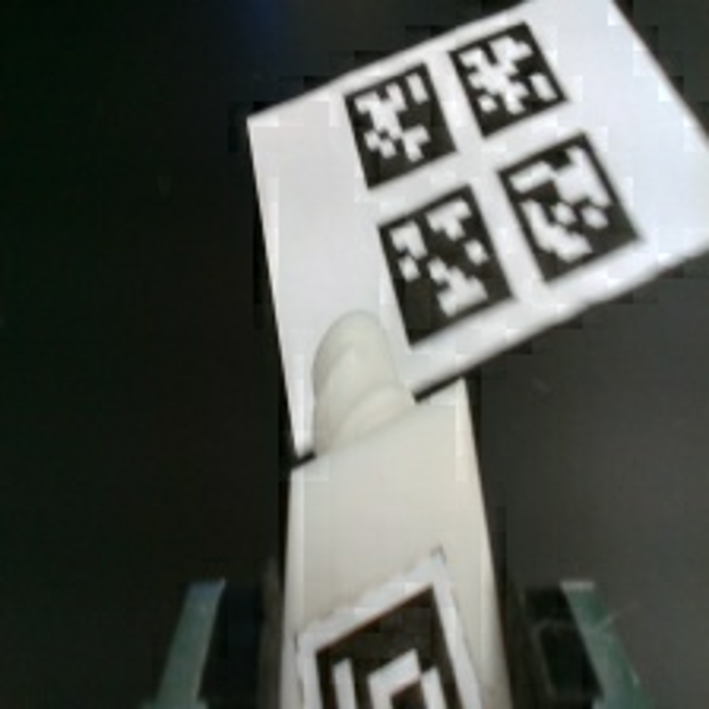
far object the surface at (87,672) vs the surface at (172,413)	The surface at (172,413)
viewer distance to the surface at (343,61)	28.9 cm
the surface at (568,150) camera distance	24.7 cm
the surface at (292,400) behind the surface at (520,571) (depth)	3.2 cm
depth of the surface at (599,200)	23.2 cm
